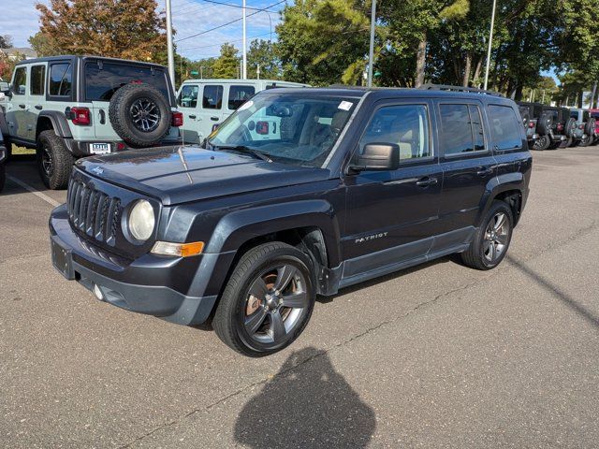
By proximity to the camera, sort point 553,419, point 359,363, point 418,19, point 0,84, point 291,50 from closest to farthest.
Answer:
point 553,419 → point 359,363 → point 0,84 → point 418,19 → point 291,50

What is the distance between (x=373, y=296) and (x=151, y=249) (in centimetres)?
226

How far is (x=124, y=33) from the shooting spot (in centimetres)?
2575

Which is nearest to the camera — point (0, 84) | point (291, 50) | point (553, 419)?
point (553, 419)

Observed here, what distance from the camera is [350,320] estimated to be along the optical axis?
3.95 meters

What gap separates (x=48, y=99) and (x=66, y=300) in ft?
17.9

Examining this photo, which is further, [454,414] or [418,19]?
[418,19]

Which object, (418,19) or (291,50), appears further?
(291,50)

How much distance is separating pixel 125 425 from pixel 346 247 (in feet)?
6.14

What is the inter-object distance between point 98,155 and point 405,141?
8.22ft

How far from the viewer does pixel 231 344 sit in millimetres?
3166

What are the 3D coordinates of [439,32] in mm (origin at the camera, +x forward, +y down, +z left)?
(28594, -11133, -8099)

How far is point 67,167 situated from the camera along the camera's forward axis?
7.91 m

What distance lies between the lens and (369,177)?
3.71m

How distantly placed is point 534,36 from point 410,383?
33244mm

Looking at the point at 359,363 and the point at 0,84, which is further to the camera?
the point at 0,84

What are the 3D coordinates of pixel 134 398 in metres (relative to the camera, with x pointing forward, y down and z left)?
(2.83, 1.00, 0.95)

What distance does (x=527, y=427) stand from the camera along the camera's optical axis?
8.96ft

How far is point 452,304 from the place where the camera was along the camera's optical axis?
173 inches

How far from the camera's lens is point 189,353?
131 inches

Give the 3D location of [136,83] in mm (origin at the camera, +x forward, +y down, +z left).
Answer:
(7930, -2261, 2622)

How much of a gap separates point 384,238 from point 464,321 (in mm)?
978

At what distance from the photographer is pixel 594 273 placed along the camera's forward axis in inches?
214
